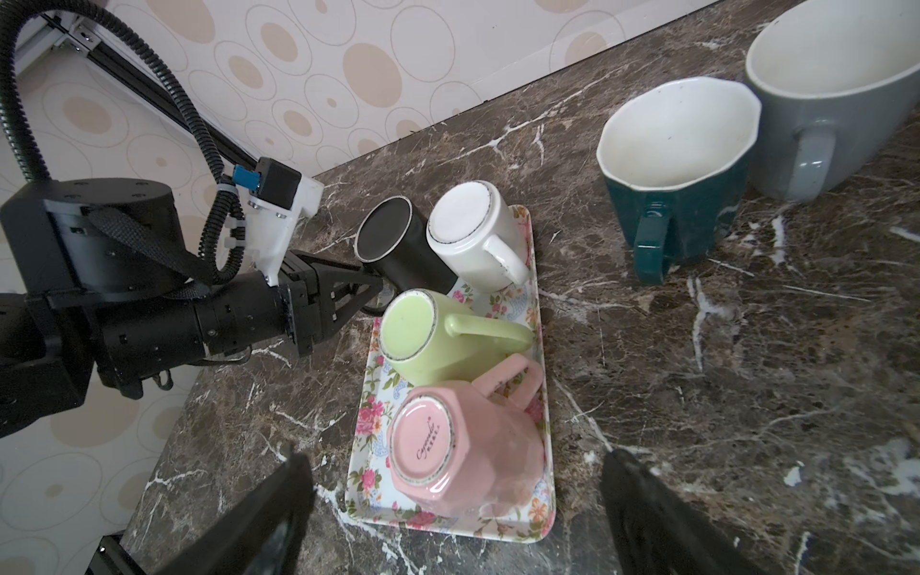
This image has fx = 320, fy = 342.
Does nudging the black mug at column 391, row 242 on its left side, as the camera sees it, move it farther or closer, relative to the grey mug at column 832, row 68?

Closer.

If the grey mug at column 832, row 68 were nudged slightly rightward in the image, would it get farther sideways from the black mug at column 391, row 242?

Yes.

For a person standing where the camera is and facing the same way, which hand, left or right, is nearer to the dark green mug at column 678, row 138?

Right.

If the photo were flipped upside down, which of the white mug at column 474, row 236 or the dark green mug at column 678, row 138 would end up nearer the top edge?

The white mug.

